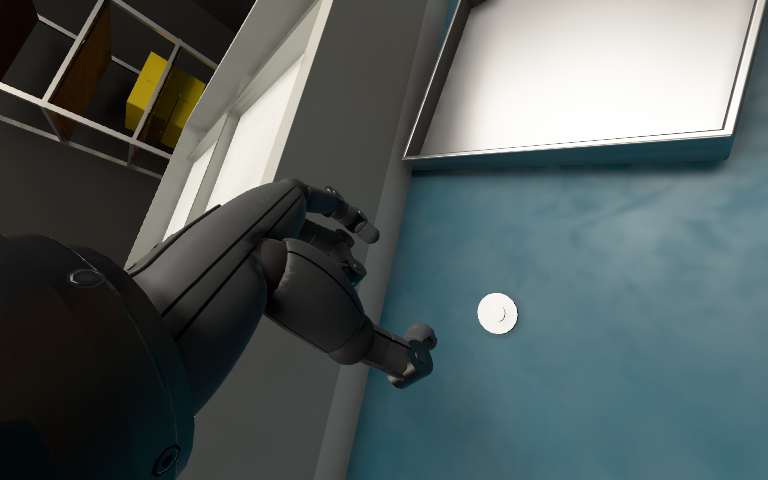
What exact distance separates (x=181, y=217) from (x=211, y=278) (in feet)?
6.240

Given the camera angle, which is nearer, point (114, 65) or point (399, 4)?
point (399, 4)

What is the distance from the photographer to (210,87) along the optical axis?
1.509 meters

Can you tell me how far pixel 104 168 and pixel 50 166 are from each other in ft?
1.570

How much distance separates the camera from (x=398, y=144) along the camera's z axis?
1.215 feet

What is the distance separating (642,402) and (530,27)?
0.374m

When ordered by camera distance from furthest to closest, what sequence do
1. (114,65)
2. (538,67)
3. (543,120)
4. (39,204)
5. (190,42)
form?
(190,42)
(114,65)
(39,204)
(538,67)
(543,120)

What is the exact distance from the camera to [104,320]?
3.9cm

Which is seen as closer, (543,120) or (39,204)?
(543,120)

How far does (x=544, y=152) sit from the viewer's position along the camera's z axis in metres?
0.239

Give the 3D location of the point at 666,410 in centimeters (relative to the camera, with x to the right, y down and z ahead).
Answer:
(16.9, 10.2, 16.5)

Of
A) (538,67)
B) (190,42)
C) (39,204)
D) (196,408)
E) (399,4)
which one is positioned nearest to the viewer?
(196,408)

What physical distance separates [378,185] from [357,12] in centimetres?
20.0

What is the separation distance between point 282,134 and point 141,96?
412.9cm

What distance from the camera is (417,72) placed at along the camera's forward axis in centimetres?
39.8

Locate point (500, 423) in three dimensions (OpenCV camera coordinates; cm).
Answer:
(9.4, 14.8, 22.2)

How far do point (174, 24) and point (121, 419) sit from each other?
6361mm

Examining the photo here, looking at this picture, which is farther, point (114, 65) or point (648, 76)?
point (114, 65)

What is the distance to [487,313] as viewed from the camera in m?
0.251

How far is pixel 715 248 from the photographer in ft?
0.561

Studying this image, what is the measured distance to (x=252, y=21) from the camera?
105.1 cm

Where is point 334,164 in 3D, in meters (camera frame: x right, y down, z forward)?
(-0.054, -0.082, 0.299)

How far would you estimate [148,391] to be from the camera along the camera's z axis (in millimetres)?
40
